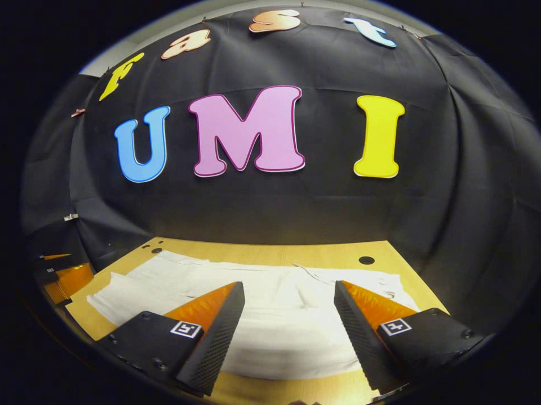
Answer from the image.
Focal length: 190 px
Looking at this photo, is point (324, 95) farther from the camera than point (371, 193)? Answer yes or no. no
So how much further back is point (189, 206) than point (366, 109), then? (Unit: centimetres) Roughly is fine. ~20 centimetres
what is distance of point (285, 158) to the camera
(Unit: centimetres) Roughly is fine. ~50 centimetres
